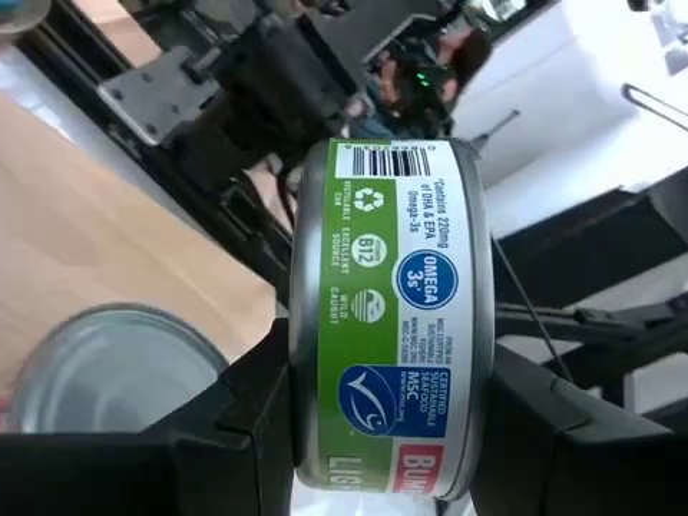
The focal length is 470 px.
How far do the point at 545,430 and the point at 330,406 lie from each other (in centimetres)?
3.5

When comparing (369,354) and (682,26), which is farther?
(682,26)

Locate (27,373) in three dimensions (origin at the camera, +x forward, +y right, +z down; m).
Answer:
(0.111, -0.079, 0.029)

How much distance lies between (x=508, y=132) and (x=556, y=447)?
13.780 ft

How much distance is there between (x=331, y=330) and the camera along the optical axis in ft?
0.259

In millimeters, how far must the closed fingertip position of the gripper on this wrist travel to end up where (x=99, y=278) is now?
123

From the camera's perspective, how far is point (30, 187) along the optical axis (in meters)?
0.172

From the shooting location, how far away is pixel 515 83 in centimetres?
359.9

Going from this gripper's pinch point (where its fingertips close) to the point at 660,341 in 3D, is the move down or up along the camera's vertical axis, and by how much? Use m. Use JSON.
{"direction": "down", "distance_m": 0.052}

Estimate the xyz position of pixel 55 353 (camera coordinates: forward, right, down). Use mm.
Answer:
(118, -76, 25)

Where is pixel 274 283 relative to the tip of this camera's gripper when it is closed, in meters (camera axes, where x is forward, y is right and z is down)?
(0.275, -0.064, 0.001)

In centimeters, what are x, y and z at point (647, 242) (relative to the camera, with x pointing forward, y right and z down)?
(271.0, 173.2, -8.6)

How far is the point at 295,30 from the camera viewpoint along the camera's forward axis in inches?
11.41

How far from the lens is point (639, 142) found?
3497 millimetres

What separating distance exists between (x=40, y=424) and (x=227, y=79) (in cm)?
26.1

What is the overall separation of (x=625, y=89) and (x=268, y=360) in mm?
4155

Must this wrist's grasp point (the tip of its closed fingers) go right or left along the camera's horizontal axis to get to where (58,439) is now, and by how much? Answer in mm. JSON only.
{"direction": "left", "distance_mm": 28}

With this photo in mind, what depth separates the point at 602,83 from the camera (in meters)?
3.468

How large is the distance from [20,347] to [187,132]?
9.12 inches

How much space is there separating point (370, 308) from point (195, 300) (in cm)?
16.5

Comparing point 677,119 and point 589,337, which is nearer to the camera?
point 589,337

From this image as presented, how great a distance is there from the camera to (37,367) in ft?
0.371

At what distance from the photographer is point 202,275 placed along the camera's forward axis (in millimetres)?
241

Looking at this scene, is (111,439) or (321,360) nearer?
(111,439)

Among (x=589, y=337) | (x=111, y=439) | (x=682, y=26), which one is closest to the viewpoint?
(x=111, y=439)

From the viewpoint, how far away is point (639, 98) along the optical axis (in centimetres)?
342.2

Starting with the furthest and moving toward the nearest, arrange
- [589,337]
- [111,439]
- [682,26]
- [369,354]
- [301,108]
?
[682,26] > [589,337] > [301,108] > [369,354] > [111,439]
